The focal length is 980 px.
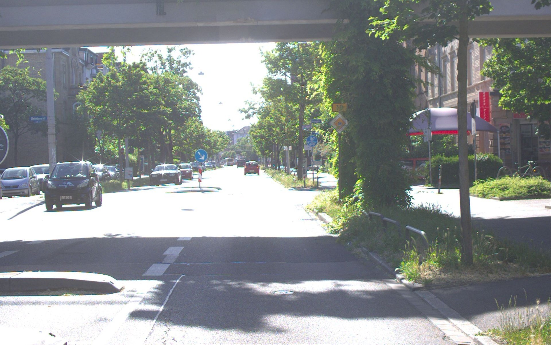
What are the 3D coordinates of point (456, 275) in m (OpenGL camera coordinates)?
(2.15, -1.25, -11.55)

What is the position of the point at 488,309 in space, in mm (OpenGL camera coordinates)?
(2109, -1364, -9646)

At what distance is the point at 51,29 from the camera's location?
894 inches

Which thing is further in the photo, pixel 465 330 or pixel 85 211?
pixel 85 211

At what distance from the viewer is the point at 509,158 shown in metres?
44.0

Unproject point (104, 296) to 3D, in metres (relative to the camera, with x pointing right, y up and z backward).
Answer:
(-1.92, -1.43, -11.16)

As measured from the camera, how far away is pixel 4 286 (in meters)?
11.2

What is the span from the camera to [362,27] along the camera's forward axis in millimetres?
21597

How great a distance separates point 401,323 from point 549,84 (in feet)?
122

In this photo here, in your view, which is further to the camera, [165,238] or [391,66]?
[391,66]

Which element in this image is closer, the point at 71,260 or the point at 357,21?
the point at 71,260

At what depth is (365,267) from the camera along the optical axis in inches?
550

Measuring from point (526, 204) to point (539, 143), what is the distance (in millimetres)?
27149

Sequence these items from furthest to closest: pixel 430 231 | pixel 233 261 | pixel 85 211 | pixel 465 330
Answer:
pixel 85 211
pixel 430 231
pixel 233 261
pixel 465 330

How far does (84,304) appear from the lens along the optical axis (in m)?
10.5

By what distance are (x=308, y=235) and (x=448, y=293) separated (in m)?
9.30

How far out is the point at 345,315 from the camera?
9599 millimetres

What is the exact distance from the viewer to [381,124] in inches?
842

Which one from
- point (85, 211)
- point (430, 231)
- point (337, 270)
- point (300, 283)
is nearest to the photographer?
point (300, 283)

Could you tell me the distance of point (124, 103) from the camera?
2546 inches

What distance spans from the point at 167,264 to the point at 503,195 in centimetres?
1567

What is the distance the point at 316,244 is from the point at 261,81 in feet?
115

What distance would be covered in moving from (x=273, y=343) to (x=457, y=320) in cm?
202
